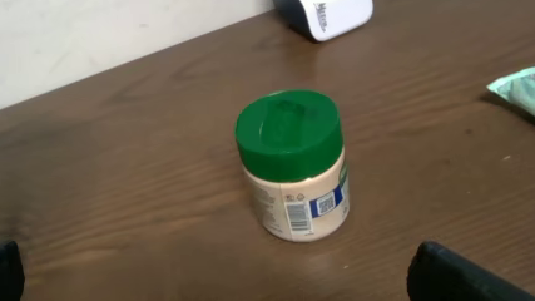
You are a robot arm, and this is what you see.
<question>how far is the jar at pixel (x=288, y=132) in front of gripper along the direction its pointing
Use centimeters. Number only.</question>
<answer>14.8</answer>
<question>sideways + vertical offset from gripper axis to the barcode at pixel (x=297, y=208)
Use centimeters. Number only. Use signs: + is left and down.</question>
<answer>(-5.4, 9.1)</answer>
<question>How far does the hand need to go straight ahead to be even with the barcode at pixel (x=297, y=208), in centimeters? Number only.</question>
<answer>13.4</answer>
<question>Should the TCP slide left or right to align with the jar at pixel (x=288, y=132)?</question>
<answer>right</answer>
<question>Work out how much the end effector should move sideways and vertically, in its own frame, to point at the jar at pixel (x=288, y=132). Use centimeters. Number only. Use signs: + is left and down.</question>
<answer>(-4.7, 4.3)</answer>
